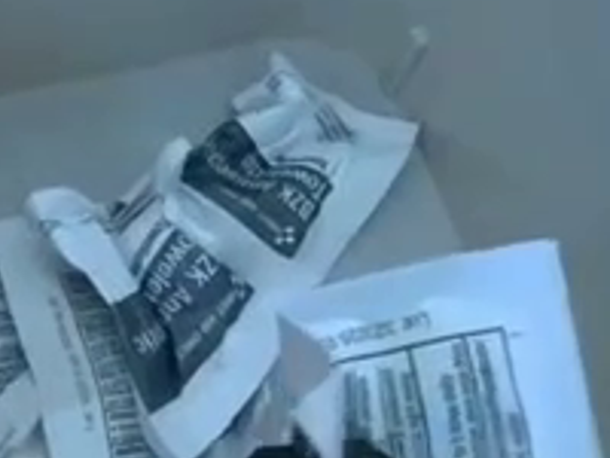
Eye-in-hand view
Point (x=288, y=25) sits 8.7 inches from the camera.
The photo places point (x=556, y=438) at a depth of 4.5 inches.
Point (x=56, y=294) lies at roughly 7.0 inches from the camera.
Judging by eye, point (x=218, y=175) is 7.8 inches from the camera.
Measured from the camera, point (x=105, y=288) is 6.8 inches away.
Point (x=584, y=199) has a depth from the camera of 7.1 inches.
The camera is separated from point (x=224, y=242) by 7.3 inches.
